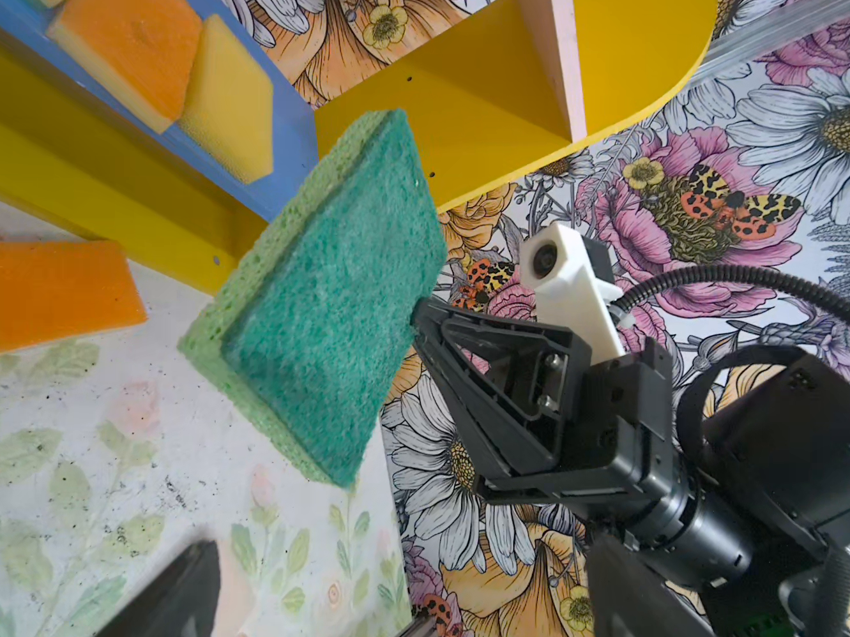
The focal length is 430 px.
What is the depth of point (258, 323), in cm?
10.9
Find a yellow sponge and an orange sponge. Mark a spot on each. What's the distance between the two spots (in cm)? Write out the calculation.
Yellow sponge: pixel (227, 110), depth ≈ 31.7 cm
Orange sponge: pixel (36, 293), depth ≈ 30.4 cm
Offset across the image ≈ 18.2 cm
Depth offset = 31.7 − 30.4 = 1.3 cm
Total distance = √(offset across the image² + depth offset²) = √(18.2² + 1.3²) = 18.2 cm
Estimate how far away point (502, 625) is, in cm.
69.2
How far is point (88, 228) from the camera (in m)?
0.364
